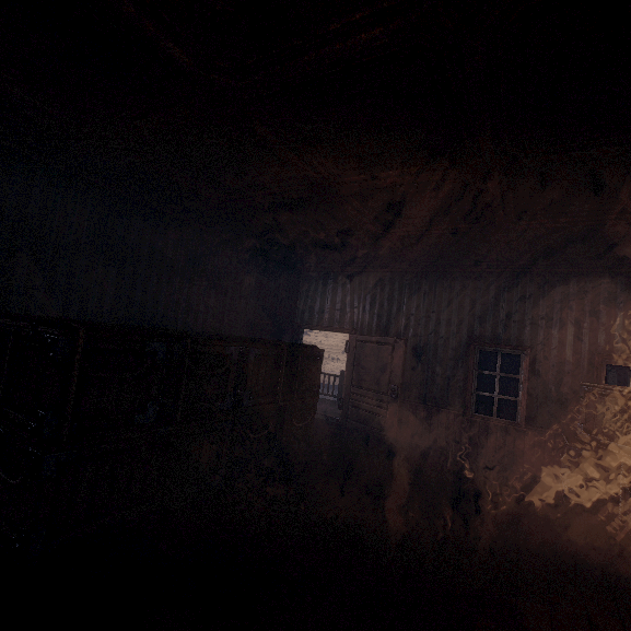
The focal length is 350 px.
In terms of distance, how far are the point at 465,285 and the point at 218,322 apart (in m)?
5.24

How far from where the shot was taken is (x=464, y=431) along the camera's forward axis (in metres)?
7.11

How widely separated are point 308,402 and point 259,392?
139 centimetres

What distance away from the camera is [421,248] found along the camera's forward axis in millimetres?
6836

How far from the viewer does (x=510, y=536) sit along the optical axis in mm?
4049

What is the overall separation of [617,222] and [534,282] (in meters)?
2.29

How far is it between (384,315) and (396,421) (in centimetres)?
242

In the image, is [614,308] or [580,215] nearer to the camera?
[580,215]

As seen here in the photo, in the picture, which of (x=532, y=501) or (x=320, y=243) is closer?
(x=532, y=501)

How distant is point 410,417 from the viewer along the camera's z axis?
767 centimetres

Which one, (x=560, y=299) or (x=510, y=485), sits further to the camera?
(x=560, y=299)

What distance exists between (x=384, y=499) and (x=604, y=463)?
326 cm

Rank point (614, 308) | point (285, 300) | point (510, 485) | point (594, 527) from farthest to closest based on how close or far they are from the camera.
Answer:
1. point (285, 300)
2. point (614, 308)
3. point (510, 485)
4. point (594, 527)

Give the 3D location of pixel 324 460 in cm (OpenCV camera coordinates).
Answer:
(13, 238, 577)

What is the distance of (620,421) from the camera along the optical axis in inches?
192

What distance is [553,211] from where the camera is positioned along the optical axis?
4531 millimetres

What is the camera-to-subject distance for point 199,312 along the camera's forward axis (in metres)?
6.73

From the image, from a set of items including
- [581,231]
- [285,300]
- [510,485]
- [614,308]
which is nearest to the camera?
[581,231]

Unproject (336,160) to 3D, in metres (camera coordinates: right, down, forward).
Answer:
(0.23, -1.73, 3.87)

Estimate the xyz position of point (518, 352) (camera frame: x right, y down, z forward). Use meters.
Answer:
(3.92, 0.72, 6.83)

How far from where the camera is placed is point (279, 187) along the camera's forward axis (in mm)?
4766

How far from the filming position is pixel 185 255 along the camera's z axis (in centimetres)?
636

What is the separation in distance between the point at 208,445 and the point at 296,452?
215 centimetres
